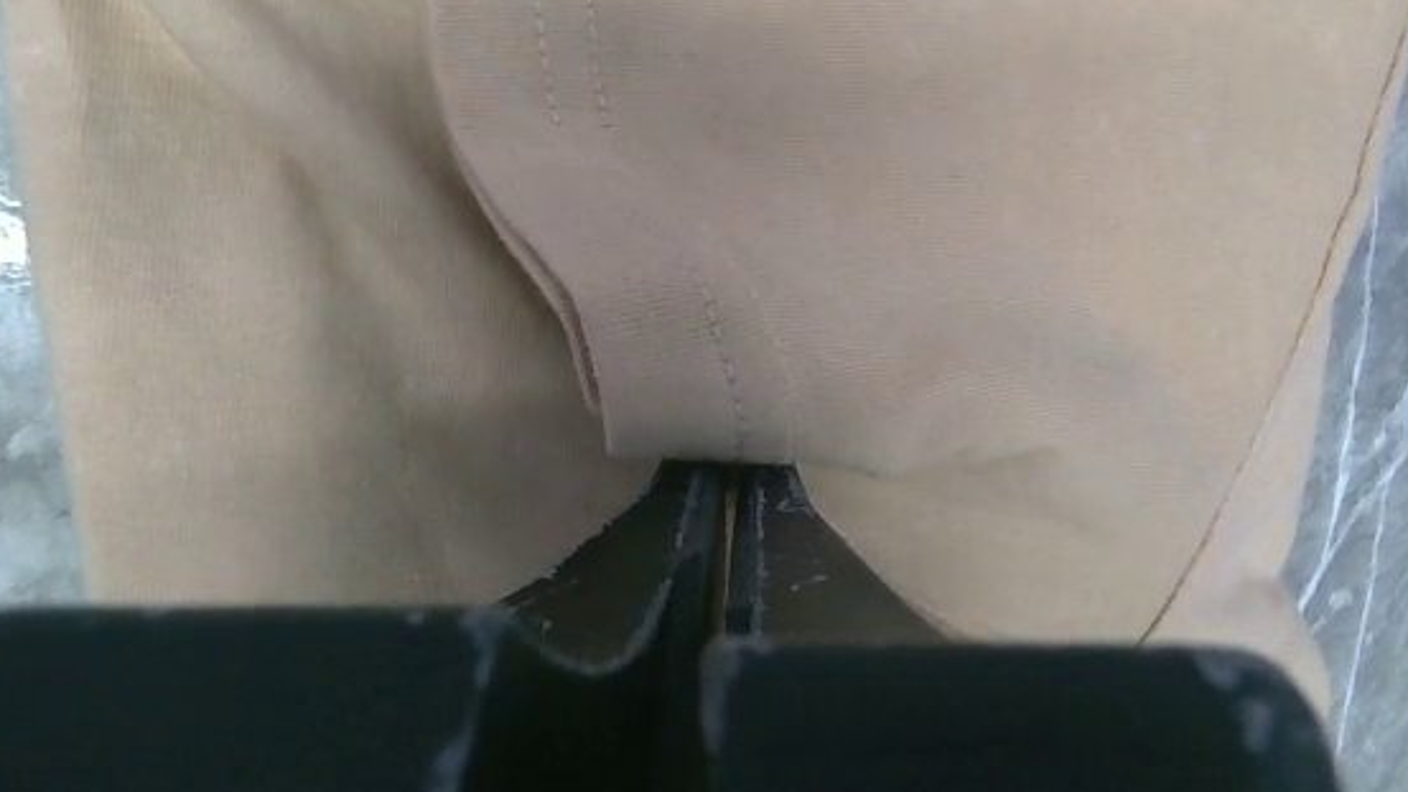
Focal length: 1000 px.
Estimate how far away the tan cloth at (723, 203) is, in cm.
15.4
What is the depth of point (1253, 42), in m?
0.17
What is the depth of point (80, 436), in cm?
11.7
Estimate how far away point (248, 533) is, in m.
0.12
